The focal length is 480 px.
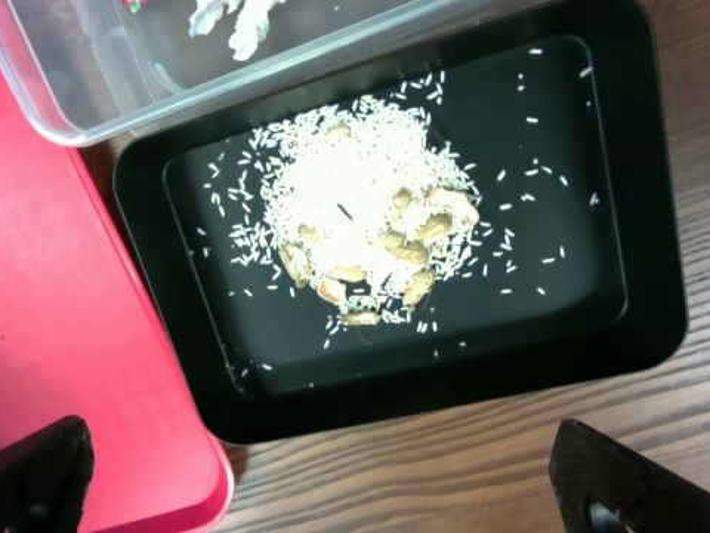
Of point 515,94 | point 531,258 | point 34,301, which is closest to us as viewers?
point 515,94

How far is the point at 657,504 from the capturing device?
69 millimetres

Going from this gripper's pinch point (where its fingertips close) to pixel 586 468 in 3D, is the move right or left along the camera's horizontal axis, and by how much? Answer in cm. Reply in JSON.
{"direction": "right", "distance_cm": 4.7}

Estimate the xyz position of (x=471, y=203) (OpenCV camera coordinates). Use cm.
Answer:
(6.4, -3.5, 27.2)

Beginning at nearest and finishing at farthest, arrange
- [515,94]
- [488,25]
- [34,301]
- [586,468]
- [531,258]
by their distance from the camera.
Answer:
1. [586,468]
2. [488,25]
3. [515,94]
4. [531,258]
5. [34,301]

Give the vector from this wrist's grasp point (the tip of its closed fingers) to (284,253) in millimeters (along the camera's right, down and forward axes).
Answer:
(-35, -42, 191)

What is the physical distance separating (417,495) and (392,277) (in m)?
0.155

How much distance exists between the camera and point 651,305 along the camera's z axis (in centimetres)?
27.0

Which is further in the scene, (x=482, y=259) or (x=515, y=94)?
(x=482, y=259)

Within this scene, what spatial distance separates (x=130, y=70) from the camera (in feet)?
0.863

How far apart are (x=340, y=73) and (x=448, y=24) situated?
60mm

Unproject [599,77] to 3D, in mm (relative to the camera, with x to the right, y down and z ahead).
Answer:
(125, -97, 254)

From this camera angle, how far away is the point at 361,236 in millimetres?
280

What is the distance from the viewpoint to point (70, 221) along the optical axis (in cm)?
29.3

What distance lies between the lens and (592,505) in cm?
8.5

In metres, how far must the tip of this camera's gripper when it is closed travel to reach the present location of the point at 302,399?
0.223

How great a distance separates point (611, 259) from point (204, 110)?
0.791 ft

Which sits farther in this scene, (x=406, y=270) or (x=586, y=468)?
(x=406, y=270)

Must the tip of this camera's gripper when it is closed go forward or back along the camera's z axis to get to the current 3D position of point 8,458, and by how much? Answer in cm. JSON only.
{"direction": "back", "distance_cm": 2.5}

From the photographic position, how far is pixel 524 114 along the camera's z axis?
26.2 centimetres

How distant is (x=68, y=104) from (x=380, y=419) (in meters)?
0.223

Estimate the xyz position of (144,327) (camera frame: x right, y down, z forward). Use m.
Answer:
(-0.140, 0.041, 0.308)

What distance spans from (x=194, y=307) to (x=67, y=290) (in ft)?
0.305

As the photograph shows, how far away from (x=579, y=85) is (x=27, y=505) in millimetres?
284

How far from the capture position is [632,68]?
9.15 inches

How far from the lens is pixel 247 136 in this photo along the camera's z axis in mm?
274

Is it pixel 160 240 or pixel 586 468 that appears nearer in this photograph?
pixel 586 468
